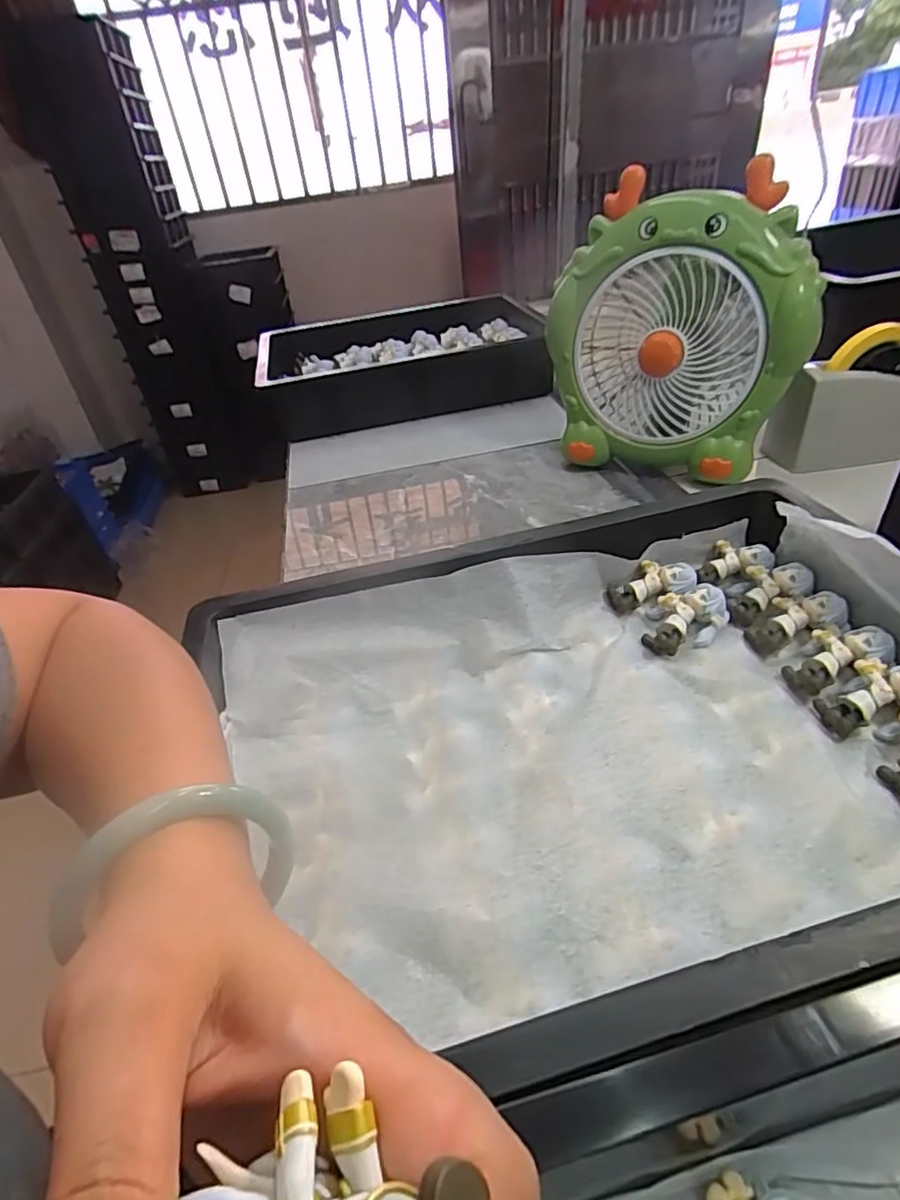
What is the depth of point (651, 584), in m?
0.428
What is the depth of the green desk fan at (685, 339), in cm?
59.3
